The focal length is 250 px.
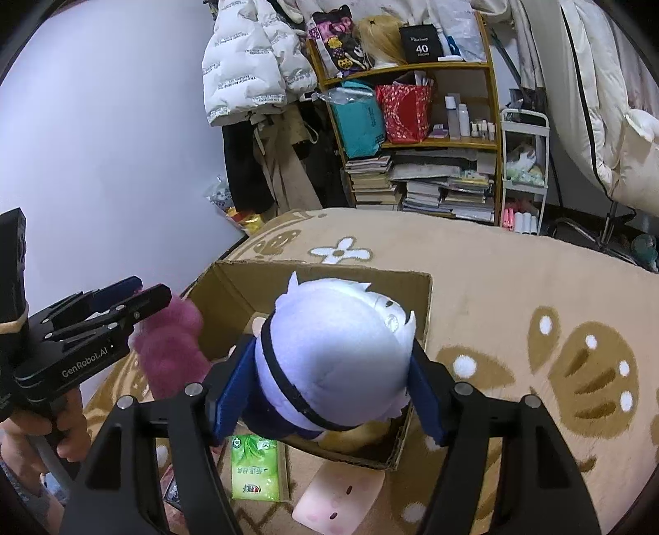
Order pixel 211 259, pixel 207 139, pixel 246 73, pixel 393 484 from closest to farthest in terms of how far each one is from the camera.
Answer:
1. pixel 393 484
2. pixel 246 73
3. pixel 207 139
4. pixel 211 259

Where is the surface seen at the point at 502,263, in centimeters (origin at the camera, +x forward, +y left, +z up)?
(32.2, -26.4, 1.5)

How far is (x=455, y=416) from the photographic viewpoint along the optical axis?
63 mm

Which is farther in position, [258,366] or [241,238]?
[241,238]

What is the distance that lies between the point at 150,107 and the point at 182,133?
235 millimetres

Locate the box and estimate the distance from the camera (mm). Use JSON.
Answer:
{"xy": [231, 288], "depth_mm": 311}

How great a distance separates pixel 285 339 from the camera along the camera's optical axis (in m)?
0.097

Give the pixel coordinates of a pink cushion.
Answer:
(338, 498)

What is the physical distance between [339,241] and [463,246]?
0.728ft

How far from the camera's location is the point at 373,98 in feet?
2.645

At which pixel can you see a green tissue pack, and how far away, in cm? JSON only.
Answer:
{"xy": [255, 469], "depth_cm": 17.8}

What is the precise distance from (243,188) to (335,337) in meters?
1.114

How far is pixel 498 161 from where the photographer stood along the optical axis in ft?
2.468

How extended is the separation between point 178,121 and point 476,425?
4.581 feet

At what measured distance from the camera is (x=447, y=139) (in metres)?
0.843

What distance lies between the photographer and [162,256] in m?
1.038

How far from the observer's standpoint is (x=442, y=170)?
0.926 m

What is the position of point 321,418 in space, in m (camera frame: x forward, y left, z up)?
(0.088, 0.003, -0.057)

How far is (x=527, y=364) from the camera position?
20.0 centimetres

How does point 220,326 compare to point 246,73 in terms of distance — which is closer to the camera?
point 220,326
